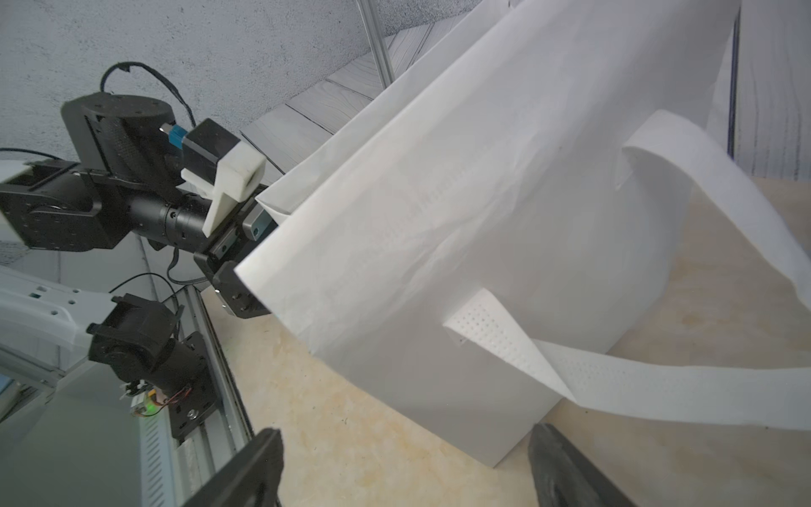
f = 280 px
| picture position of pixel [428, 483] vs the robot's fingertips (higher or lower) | Lower |
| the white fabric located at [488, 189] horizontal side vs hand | Right |
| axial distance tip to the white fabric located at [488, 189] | 4.5 centimetres |
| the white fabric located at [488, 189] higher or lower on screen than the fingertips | Higher |
